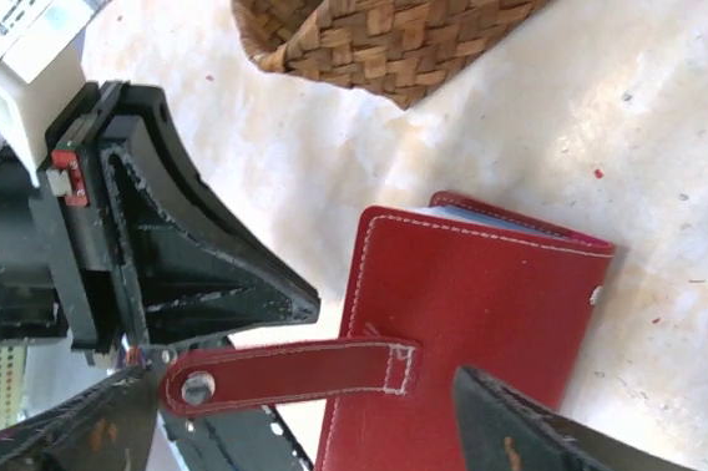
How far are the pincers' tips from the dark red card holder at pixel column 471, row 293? 6.8 cm
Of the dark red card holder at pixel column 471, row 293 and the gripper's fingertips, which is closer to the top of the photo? the dark red card holder at pixel column 471, row 293
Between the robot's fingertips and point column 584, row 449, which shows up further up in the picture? the robot's fingertips
